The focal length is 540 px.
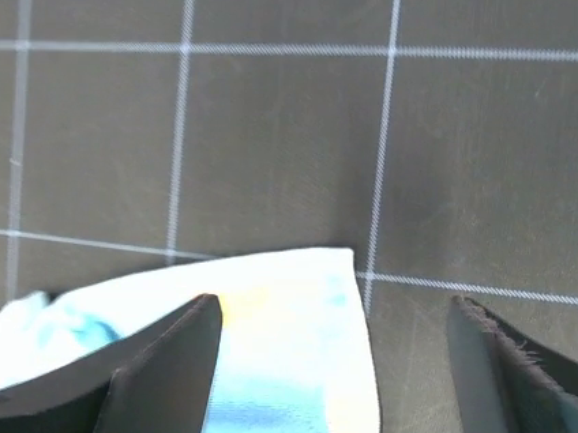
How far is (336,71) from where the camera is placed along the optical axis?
262 mm

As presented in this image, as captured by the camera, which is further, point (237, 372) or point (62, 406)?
point (237, 372)

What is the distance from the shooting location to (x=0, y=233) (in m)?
0.330

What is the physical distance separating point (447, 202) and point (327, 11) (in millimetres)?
109

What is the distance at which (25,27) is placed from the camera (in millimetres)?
323

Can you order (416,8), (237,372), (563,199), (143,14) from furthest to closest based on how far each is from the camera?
(143,14) → (237,372) → (416,8) → (563,199)

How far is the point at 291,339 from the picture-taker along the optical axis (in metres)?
0.264

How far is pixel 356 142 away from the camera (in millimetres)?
259

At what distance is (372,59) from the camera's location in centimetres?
25.6

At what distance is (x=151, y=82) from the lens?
0.296m

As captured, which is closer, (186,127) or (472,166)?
(472,166)

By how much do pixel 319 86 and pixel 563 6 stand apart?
11.5cm

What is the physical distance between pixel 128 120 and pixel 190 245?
0.251 feet

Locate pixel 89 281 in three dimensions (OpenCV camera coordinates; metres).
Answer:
(-0.111, 0.037, 0.310)

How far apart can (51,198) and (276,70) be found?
5.92 inches

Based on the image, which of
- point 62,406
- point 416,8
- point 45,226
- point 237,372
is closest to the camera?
point 62,406

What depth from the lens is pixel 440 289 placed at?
245mm

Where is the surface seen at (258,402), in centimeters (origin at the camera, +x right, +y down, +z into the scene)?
(-1.5, 9.4, 26.8)

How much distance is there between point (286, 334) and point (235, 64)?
0.139 metres

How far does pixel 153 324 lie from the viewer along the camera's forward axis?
0.383 ft

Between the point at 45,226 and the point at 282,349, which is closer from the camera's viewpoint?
the point at 282,349

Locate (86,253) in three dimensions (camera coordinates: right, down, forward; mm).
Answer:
(-113, 21, 311)
